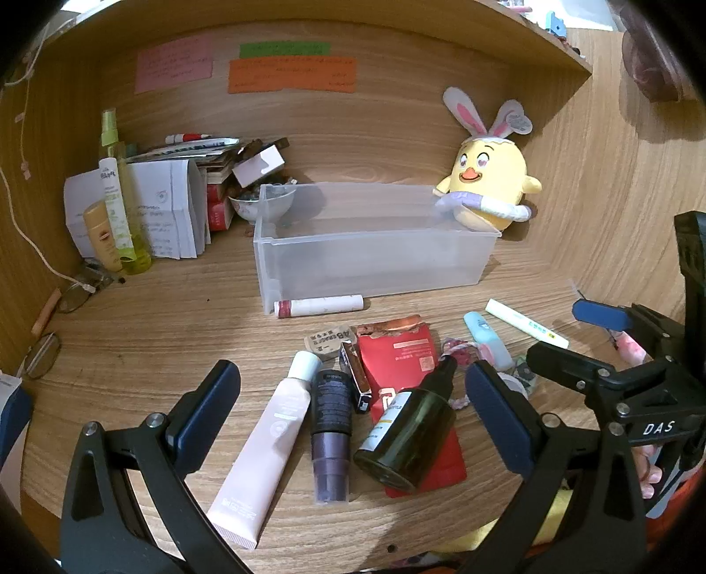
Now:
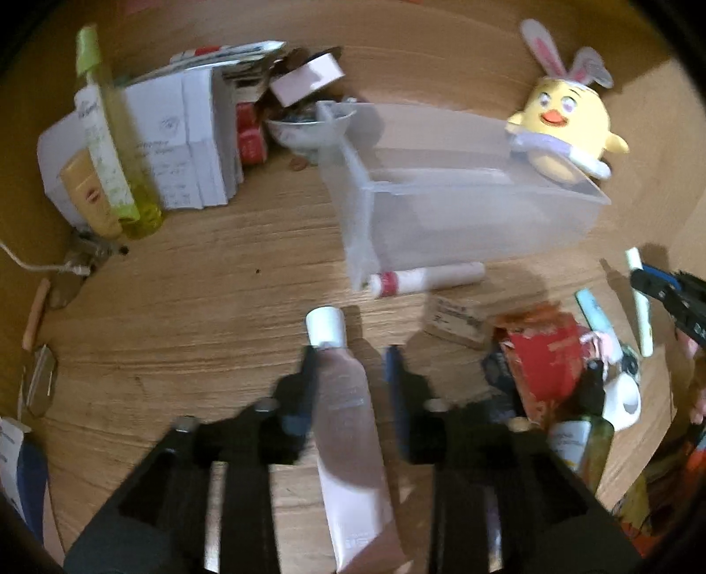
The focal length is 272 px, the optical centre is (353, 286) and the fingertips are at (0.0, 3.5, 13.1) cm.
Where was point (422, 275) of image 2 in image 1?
[310, 303]
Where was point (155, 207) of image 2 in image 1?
[147, 254]
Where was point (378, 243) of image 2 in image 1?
[281, 281]
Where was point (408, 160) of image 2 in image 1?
[336, 226]
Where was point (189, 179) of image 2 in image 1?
[172, 236]
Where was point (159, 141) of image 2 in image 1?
[153, 206]
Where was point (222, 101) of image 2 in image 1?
[196, 183]
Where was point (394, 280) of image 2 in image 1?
[288, 305]
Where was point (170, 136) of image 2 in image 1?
[161, 204]
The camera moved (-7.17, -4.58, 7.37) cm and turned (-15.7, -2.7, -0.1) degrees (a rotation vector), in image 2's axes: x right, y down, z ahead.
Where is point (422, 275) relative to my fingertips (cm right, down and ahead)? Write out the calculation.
Match in image 1: (310, 303)
Lens distortion: small
Corrected for the turn = (310, 303) rotated by (15.7, 2.7, 0.1) degrees = (322, 228)
Shift in x = 322 - 422 = -100 px
Pixels from centre = 322 - 353 = -31 px
Depth = (focal length × move right - pixels from centre × move ahead) / shift = (272 × (-7.17) - (-31) × 7.37) / (-100) = (-1950.24 - (-228.47)) / (-100) = -1721.77 / (-100) = 17.2 cm
Right of the camera = (x - centre x) × depth / focal length = (422 - 353) × 17.2 / 272 = 4.4 cm
Down from the camera = (y - centre y) × depth / focal length = (275 - 286) × 17.2 / 272 = -0.7 cm
Offset = (right, down, depth) - fingertips = (4.4, -0.7, 17.2) - (0.0, 3.5, 13.1) = (4.4, -4.2, 4.1) cm
Between the fingers? no
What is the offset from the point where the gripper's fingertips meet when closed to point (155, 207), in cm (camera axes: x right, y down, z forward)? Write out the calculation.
Match in image 1: (147, 254)
Lens distortion: too large to triangulate
Depth ≈ 20.5 cm
Right of the camera ≈ -19.3 cm
Down from the camera ≈ -7.6 cm
Offset = (right, down, depth) - fingertips = (-19.3, -7.6, 20.5) - (0.0, 3.5, 13.1) = (-19.3, -11.1, 7.4) cm
Between the fingers? no
